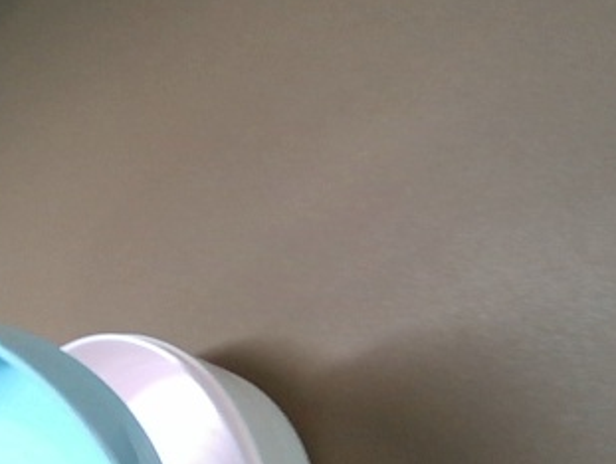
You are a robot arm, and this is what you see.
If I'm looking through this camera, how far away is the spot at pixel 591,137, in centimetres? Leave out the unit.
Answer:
22.5
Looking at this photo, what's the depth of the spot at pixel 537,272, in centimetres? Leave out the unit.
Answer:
22.6
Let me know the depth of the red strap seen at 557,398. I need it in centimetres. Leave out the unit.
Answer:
No red strap in view
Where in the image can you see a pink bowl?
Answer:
187,415
